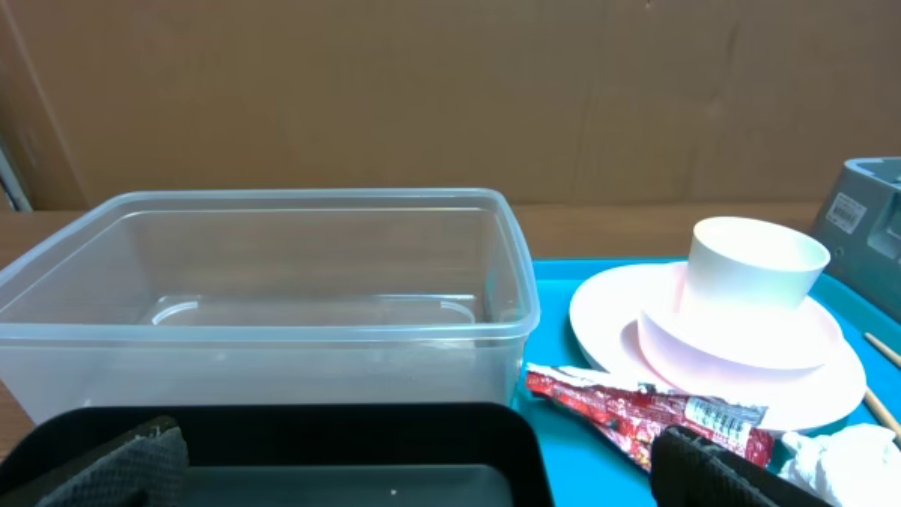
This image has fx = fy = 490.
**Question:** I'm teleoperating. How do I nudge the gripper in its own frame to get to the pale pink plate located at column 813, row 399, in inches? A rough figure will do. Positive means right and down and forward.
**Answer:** 9, 5, 6

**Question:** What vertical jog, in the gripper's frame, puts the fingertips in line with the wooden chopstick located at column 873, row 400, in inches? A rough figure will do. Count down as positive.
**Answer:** 5

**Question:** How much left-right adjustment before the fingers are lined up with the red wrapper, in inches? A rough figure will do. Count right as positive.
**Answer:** 5

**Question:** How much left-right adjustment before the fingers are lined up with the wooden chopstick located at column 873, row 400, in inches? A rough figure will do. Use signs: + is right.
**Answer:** 11

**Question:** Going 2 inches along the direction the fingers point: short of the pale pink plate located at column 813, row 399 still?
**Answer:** yep

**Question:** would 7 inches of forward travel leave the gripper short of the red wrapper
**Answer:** nope

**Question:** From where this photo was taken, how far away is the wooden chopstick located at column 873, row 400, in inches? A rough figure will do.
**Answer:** 12

